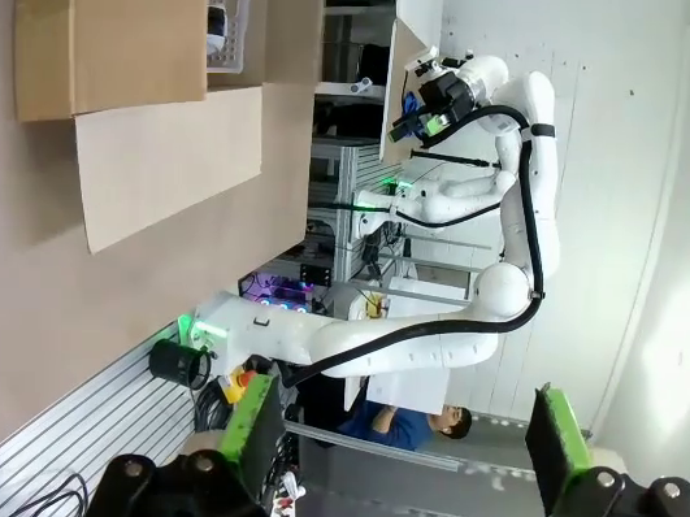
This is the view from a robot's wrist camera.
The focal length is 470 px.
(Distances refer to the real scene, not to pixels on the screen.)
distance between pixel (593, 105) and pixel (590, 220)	0.8 m
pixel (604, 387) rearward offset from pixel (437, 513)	0.6 m
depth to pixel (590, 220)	3.0 m
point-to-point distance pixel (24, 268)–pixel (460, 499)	3.0 m
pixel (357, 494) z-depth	2.8 m
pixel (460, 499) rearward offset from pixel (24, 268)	2.3 m
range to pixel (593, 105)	2.8 m
